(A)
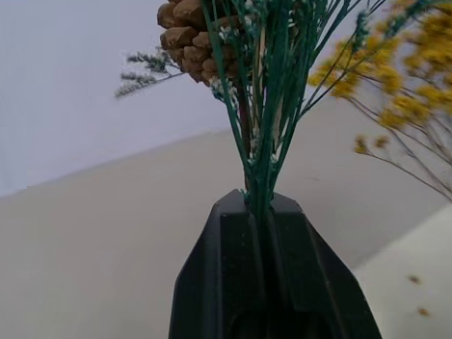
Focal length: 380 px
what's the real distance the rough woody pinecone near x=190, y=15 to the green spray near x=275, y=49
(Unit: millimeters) 26
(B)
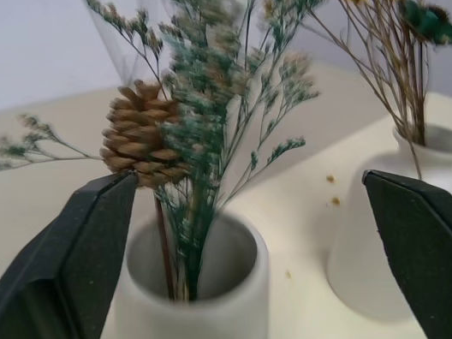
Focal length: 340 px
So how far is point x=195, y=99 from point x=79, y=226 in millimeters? 62
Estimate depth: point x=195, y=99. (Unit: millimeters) 114
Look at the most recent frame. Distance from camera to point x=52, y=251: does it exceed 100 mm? No.
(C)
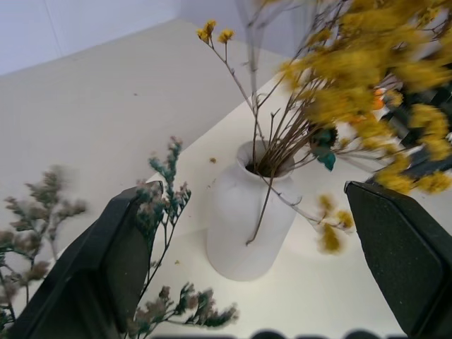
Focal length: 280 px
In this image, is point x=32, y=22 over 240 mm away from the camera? Yes.
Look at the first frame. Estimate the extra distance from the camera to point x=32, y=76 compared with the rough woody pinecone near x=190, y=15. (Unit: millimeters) 396
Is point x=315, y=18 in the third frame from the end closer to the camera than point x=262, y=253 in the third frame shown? Yes.
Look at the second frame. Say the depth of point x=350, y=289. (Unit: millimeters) 255
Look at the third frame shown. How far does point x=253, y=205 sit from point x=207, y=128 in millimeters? 265
